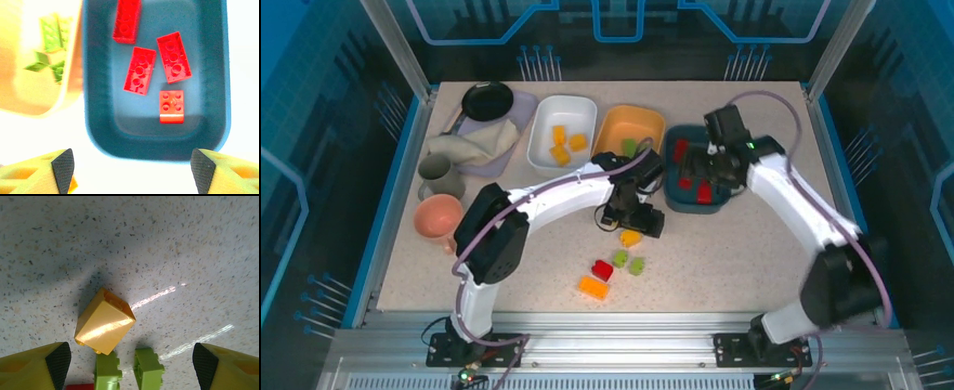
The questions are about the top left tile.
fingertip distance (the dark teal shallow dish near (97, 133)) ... 120 millimetres.
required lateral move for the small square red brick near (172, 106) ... Right.
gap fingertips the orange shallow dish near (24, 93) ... 277 millimetres.
